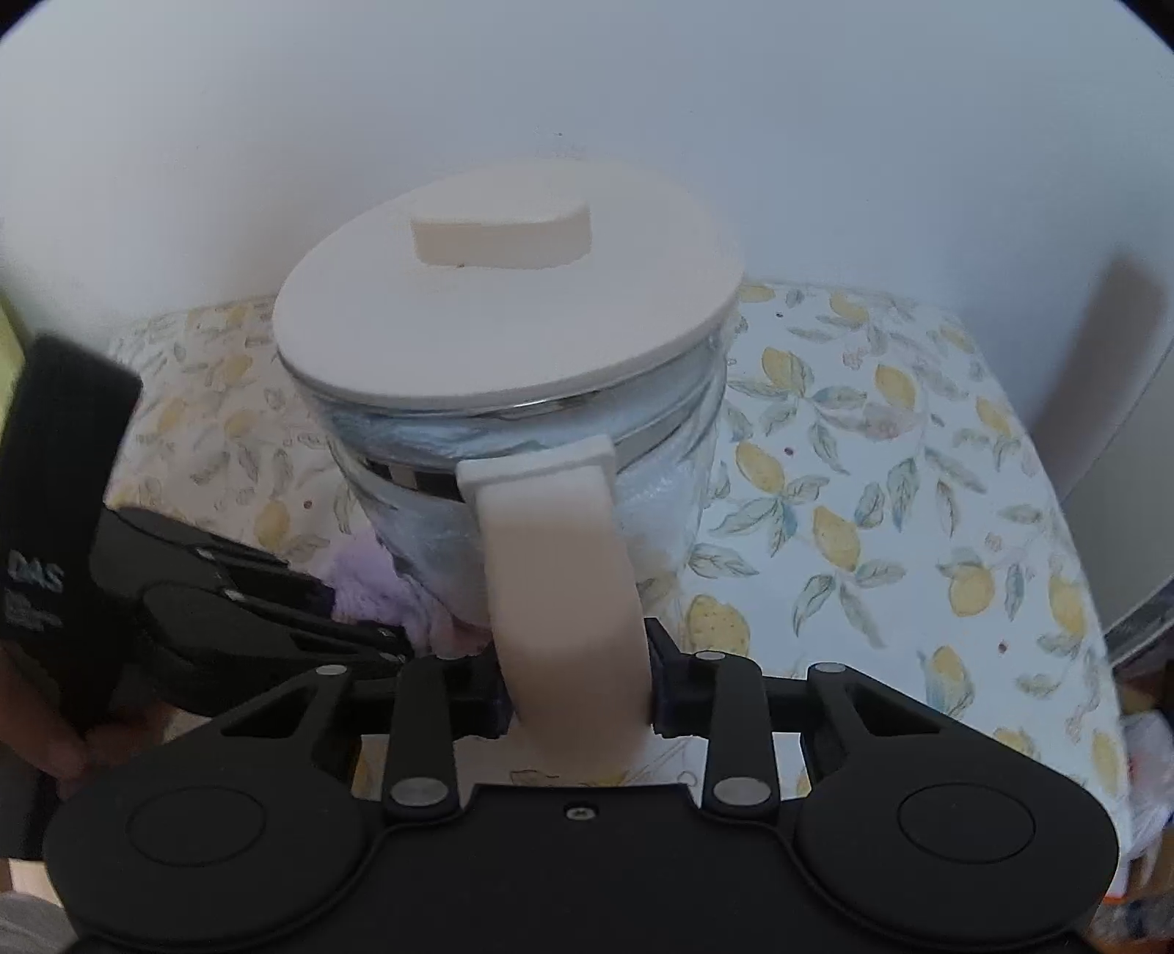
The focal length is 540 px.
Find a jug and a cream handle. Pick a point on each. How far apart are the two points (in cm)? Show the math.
Jug: at (503, 349), depth ≈ 10.5 cm
Cream handle: at (564, 601), depth ≈ 9.8 cm
Difference across the image ≈ 5.1 cm
Depth difference = 10.5 - 9.8 = 0.7 cm
Total distance = sqrt(difference across the image^2 + depth difference^2) = sqrt(5.1^2 + 0.7^2) = 5.1 cm
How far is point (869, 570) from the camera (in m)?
0.266
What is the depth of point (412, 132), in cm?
35.9
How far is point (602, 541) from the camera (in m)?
0.106
